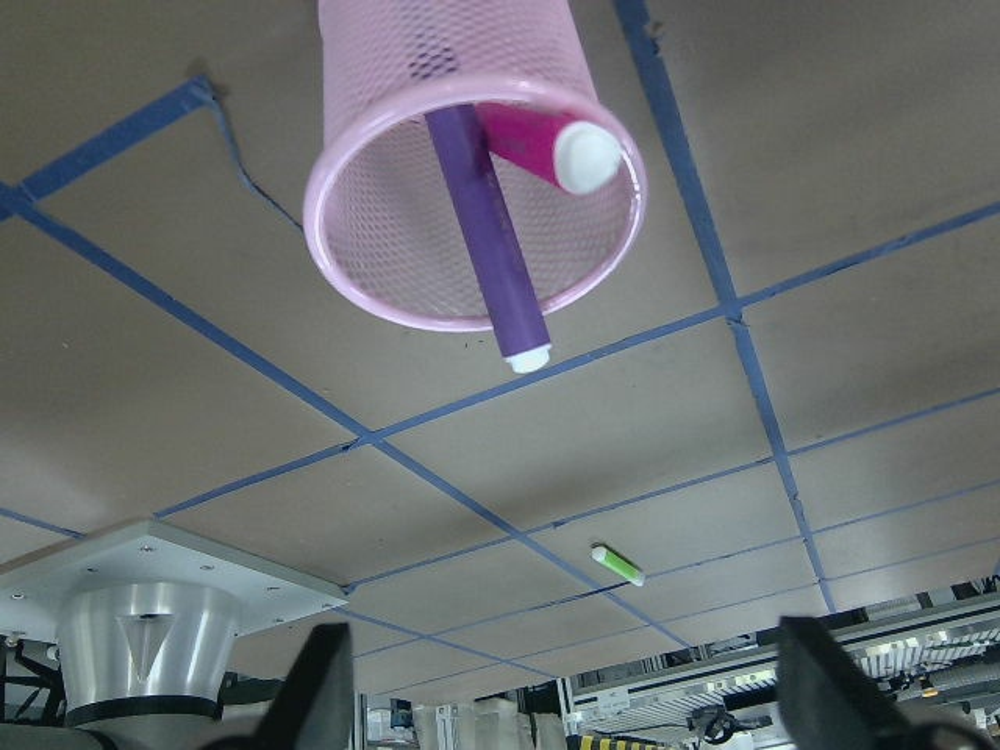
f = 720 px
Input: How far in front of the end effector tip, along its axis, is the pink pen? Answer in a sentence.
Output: The fingertips would draw even with the pink pen after a forward move of 0.006 meters.
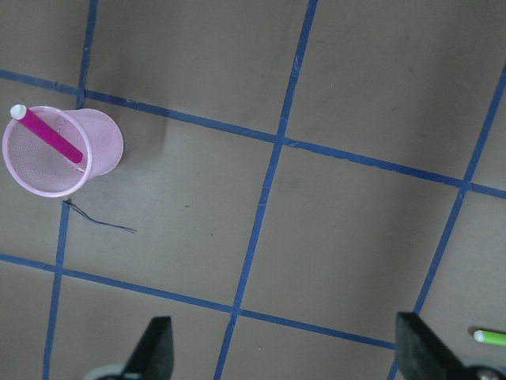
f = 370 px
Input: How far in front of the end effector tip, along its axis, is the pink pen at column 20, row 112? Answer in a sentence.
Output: The fingertips would draw even with the pink pen after a forward move of 0.188 meters.
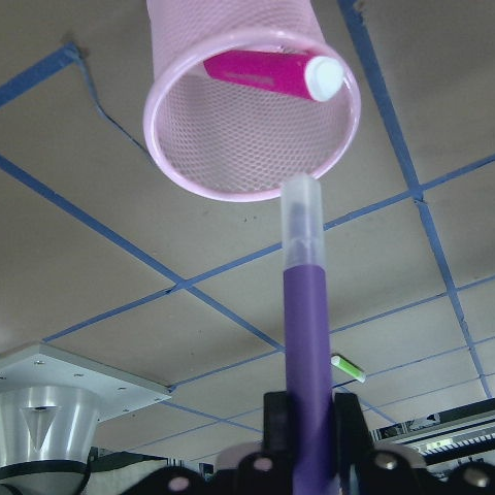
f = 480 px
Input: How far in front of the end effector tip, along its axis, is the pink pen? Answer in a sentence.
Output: The fingertips would draw even with the pink pen after a forward move of 0.014 meters.
